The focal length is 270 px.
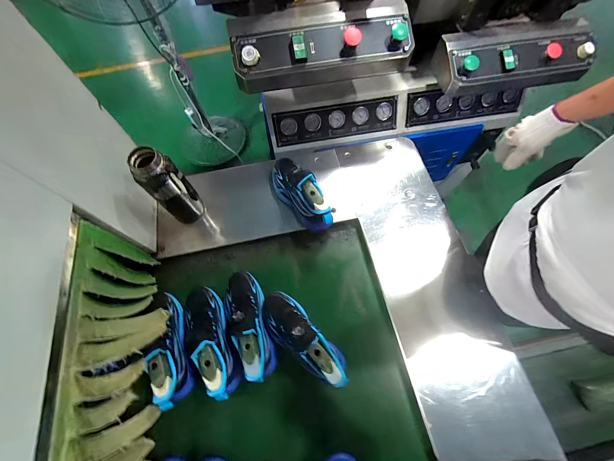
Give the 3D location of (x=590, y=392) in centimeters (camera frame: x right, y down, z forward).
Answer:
(100.5, 57.2, 95.2)

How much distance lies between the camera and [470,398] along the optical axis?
1.830 feet

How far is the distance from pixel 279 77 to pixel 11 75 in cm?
44.6

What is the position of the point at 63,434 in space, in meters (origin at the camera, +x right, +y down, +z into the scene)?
(-0.334, 0.280, 0.369)

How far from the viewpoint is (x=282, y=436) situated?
0.582 m

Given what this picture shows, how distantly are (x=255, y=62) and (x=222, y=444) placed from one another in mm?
837

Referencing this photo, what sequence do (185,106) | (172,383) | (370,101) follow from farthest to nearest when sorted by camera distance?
(185,106) > (370,101) > (172,383)

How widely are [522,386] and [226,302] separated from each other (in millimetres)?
661

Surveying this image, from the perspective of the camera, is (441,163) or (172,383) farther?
(441,163)

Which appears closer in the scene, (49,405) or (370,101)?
(49,405)

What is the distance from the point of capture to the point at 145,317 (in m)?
0.566

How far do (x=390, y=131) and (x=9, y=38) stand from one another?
91.5cm

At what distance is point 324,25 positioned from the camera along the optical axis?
62.3 cm

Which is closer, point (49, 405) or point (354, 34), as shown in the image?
point (49, 405)

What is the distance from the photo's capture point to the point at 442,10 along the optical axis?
29.25 inches

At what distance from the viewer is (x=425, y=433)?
552 mm

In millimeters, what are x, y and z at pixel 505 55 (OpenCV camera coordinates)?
(542, -476, 733)

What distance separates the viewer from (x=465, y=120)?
0.958 m

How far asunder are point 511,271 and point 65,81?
0.862 metres

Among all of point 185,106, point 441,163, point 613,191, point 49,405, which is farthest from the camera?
point 185,106

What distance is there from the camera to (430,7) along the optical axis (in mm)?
738

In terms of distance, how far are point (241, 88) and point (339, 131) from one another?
38.0cm

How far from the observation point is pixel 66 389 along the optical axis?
0.388 metres
